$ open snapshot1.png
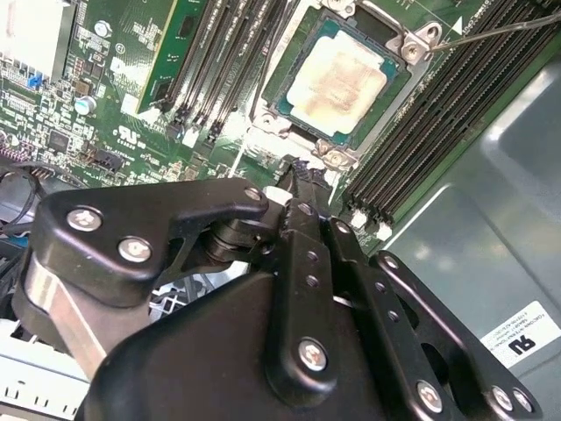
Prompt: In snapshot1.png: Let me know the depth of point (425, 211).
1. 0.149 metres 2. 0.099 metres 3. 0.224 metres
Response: 3

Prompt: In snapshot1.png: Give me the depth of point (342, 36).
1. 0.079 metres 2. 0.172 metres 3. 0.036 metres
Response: 2

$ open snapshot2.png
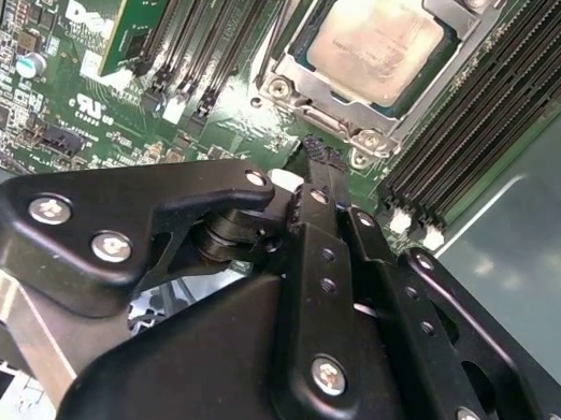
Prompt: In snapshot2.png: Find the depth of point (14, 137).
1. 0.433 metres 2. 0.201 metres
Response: 2

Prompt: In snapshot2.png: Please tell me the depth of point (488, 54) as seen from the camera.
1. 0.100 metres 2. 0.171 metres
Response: 2

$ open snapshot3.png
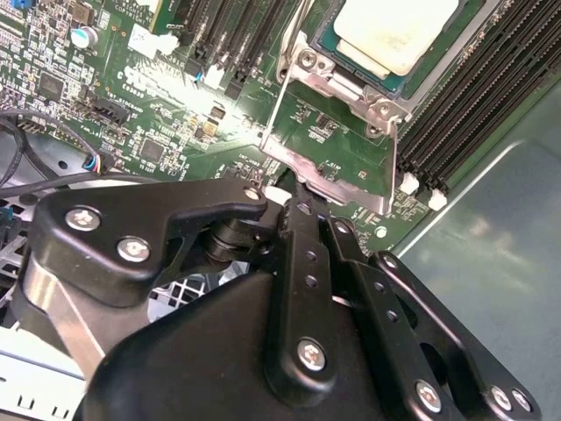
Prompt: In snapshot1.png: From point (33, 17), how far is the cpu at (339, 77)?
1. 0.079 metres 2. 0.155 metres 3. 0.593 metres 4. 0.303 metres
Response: 2

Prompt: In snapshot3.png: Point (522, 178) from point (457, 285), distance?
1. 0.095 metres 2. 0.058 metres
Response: 1

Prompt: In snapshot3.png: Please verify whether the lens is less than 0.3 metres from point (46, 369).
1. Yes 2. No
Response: 1

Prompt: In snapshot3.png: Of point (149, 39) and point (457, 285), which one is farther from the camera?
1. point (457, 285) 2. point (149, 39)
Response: 1

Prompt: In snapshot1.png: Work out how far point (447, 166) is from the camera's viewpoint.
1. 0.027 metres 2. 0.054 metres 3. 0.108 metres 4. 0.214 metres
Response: 4

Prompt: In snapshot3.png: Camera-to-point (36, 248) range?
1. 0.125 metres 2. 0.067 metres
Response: 2

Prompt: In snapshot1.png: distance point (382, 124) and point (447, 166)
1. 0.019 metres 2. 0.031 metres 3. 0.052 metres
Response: 3

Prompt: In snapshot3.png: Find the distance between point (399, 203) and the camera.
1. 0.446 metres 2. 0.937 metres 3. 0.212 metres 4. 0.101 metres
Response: 3

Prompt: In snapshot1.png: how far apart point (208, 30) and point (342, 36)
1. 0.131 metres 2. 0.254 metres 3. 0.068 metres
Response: 3

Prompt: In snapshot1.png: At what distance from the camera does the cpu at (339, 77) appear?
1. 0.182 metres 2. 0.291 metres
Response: 1

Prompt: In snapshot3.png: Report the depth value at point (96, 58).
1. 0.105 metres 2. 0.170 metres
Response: 2

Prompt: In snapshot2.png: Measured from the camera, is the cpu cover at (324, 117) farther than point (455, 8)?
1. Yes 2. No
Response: 1

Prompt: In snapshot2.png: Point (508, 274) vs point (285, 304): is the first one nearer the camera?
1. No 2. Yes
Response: 1

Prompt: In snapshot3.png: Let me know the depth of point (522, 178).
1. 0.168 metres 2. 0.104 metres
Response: 1

